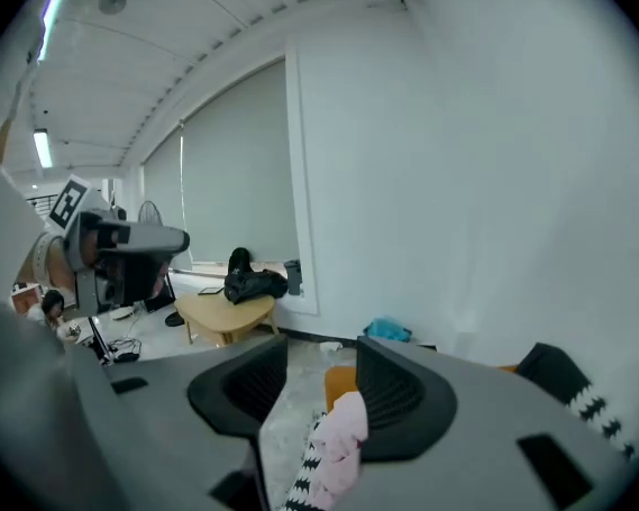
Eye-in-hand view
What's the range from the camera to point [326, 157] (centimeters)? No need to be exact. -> It's about 93 cm away.
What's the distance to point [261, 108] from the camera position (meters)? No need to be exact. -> 1.16 m from the camera.
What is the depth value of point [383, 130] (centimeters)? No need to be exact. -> The camera is 78 cm from point [383, 130].
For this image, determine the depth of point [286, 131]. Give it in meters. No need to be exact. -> 1.16 m.
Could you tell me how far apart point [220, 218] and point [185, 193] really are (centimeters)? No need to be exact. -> Estimated: 74 cm.
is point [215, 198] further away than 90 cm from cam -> yes
